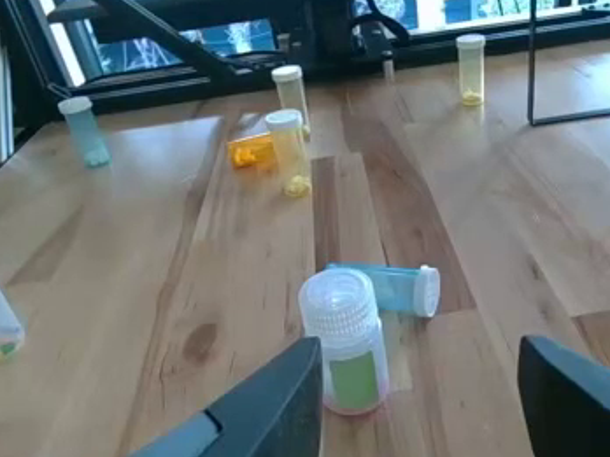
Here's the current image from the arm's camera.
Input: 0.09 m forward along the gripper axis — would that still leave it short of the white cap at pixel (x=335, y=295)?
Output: Yes.
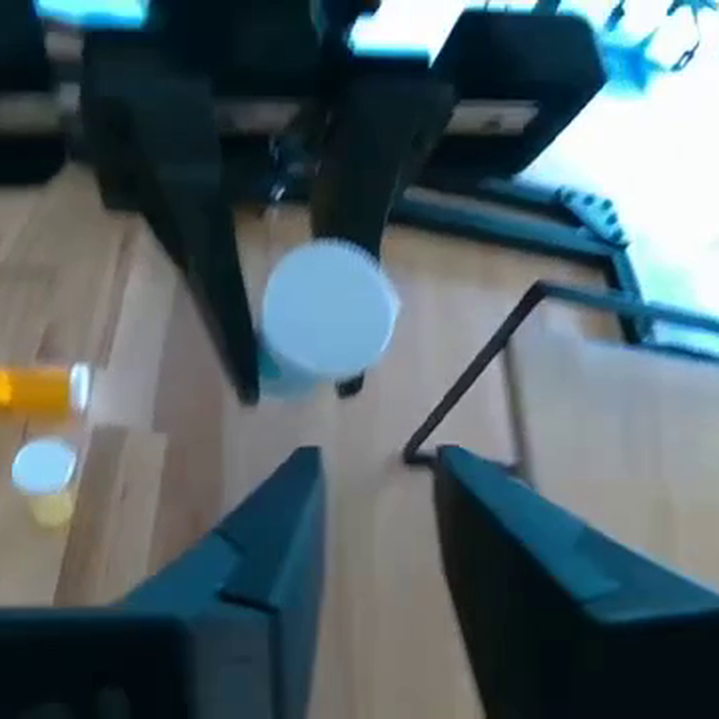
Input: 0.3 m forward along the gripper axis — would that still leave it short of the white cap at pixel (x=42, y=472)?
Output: No.
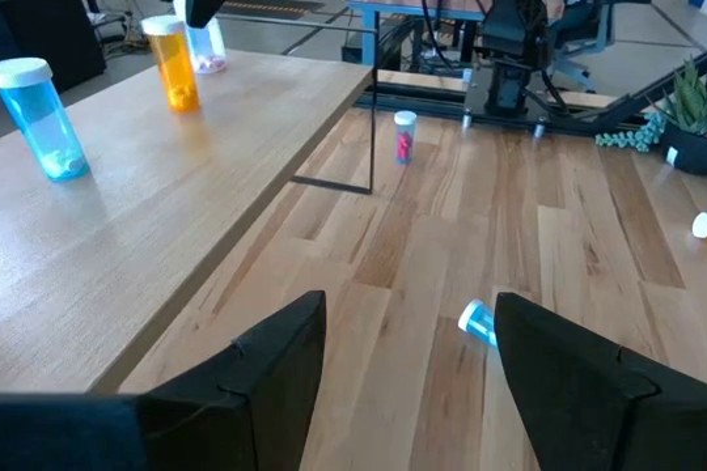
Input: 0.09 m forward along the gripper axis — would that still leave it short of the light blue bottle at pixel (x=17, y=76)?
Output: Yes.
